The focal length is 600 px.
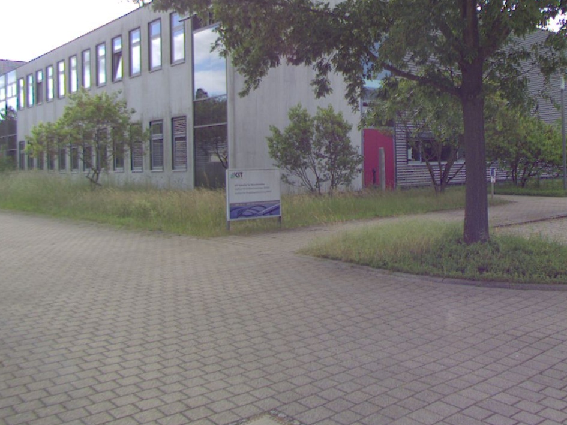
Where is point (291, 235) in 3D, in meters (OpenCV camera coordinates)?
(0.15, 0.39, 10.90)

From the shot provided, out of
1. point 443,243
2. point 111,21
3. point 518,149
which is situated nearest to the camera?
point 443,243

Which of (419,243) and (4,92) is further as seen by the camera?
(4,92)

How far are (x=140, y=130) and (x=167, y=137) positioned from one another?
4.42 ft

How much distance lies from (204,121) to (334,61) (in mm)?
18308

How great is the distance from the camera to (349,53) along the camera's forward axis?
9.71 meters

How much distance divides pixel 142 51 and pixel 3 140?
72.2 ft

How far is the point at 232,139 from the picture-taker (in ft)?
66.2

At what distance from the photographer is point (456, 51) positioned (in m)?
8.64

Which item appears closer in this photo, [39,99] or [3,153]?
[39,99]

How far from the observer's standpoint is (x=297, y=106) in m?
18.5

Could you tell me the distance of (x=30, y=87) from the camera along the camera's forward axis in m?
37.4

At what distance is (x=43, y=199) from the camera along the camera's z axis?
21.0 meters

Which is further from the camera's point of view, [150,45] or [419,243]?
[150,45]

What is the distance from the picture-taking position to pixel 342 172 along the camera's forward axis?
19228 mm

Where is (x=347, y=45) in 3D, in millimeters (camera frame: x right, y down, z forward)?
(871, -2202, 7938)

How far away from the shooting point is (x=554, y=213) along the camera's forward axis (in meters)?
13.6

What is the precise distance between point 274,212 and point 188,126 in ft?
36.1

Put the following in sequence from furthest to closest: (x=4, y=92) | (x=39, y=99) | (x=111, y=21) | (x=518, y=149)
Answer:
(x=4, y=92) > (x=39, y=99) > (x=111, y=21) > (x=518, y=149)

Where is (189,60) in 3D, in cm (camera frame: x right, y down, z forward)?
(-349, -545, 2218)

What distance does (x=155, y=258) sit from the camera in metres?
9.33

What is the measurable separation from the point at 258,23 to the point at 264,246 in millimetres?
3464

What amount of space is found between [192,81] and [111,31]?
7898 millimetres
